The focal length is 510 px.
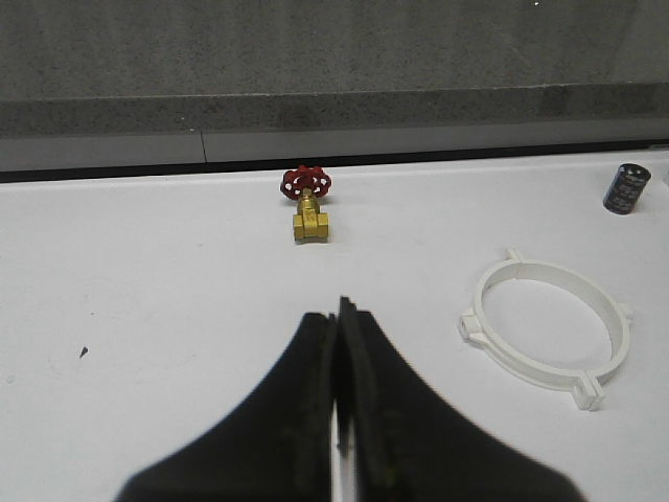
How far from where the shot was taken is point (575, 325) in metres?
0.433

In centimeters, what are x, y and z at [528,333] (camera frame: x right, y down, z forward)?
(16.0, 8.7, 42.6)

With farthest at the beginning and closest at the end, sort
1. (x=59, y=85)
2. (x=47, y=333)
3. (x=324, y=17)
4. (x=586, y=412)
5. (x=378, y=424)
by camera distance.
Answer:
(x=324, y=17) → (x=59, y=85) → (x=47, y=333) → (x=586, y=412) → (x=378, y=424)

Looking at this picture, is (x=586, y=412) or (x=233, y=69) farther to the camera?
(x=233, y=69)

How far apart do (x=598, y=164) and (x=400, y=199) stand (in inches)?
9.67

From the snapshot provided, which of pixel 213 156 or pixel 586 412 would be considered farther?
pixel 213 156

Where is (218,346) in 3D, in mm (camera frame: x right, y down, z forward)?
(-92, 94, 408)

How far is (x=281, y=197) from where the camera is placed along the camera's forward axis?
549 millimetres

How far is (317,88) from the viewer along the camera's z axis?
52.8cm

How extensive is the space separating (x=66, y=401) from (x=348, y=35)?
1.553ft

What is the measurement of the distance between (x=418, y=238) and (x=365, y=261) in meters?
0.063

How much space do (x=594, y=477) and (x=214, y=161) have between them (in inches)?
18.05

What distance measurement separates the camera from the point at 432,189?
0.565m

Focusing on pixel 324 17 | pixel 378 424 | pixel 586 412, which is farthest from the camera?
pixel 324 17

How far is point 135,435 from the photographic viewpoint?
1.157 ft

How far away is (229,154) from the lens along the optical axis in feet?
1.891

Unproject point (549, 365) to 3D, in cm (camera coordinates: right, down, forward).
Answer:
(16.7, 10.7, 40.3)

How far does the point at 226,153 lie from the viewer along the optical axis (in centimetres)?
57.5

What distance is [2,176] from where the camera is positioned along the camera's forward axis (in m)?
0.557

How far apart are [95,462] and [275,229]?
250 millimetres

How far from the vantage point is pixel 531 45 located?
61.1cm

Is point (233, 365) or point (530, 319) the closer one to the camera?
point (233, 365)

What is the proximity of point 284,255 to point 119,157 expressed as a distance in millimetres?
228
